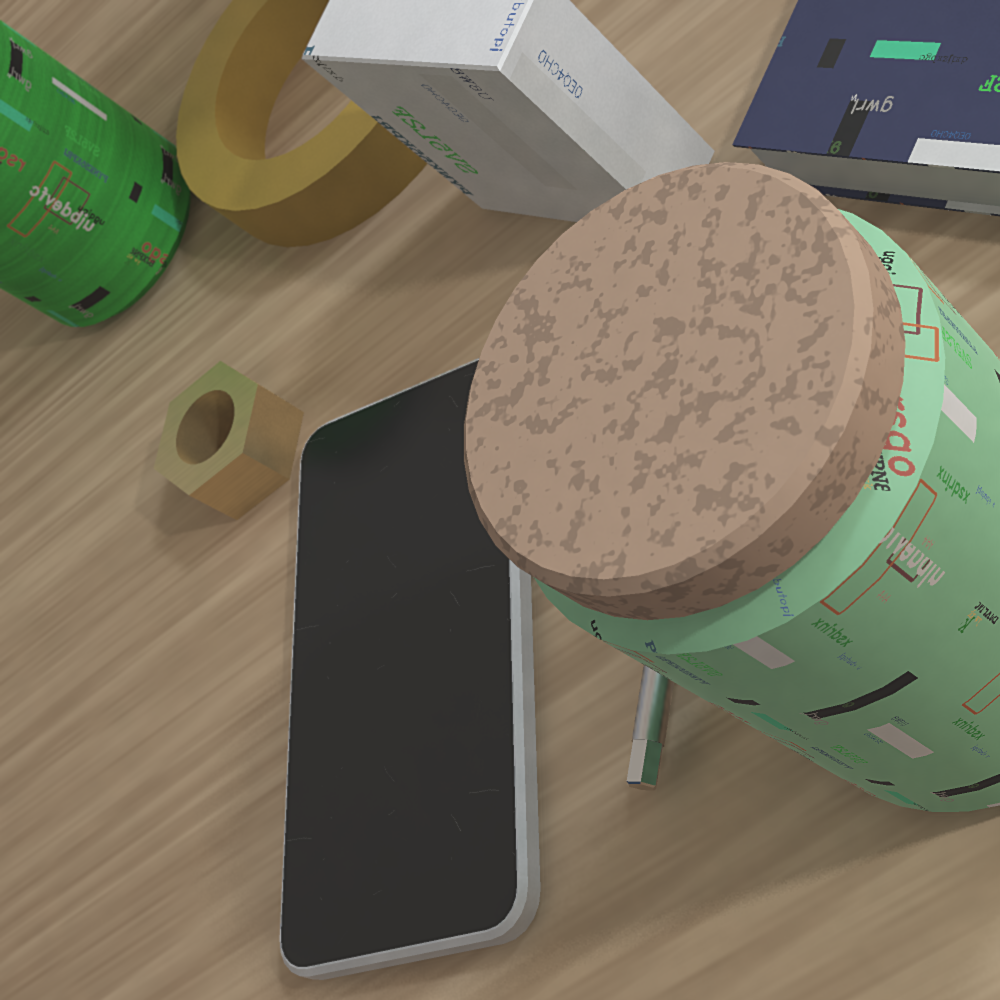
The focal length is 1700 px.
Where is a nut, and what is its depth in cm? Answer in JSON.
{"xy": [245, 450], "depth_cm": 49.2}
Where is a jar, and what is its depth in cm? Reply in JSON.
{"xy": [760, 472], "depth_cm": 24.3}
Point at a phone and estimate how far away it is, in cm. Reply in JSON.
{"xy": [405, 701], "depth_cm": 43.2}
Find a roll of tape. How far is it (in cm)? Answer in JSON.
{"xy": [237, 125], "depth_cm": 57.1}
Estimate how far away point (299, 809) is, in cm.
44.0
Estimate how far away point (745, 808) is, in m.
0.371
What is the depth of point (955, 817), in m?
0.341
